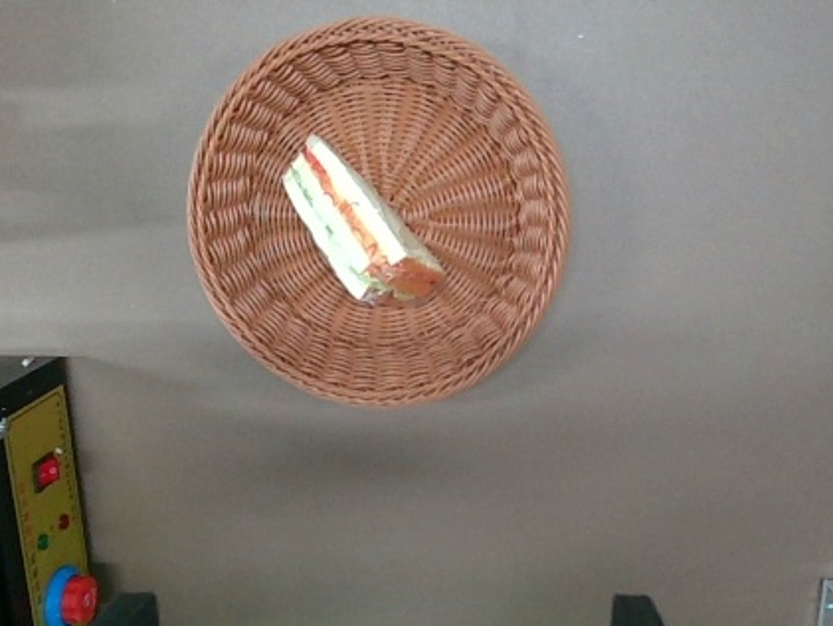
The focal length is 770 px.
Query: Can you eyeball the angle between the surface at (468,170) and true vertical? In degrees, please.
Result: approximately 89°
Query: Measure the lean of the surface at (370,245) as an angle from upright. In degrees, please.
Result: approximately 48°
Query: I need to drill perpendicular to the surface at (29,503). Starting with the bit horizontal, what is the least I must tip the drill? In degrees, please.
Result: approximately 1°
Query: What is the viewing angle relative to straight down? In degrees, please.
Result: approximately 12°
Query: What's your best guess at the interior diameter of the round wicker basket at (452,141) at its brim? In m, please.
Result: approximately 0.274 m
